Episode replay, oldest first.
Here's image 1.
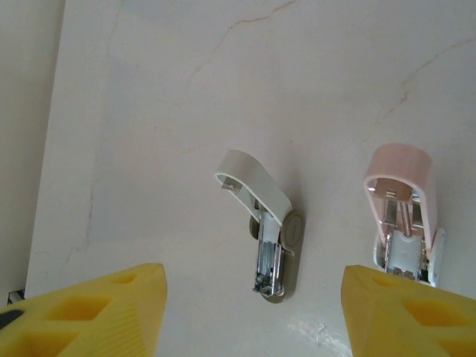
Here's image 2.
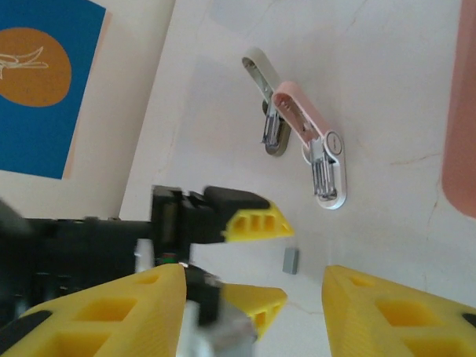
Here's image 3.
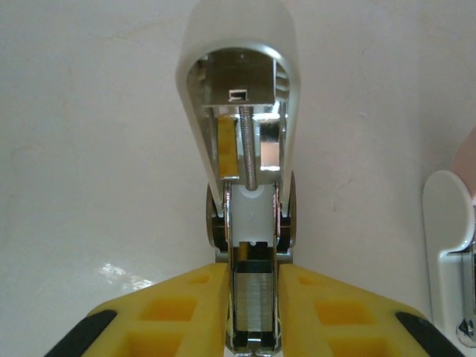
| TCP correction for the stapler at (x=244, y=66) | left 0cm, up 6cm |
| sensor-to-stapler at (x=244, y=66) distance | 6cm |
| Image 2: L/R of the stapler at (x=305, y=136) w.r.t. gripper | right |
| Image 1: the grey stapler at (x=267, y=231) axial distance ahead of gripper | 9cm |
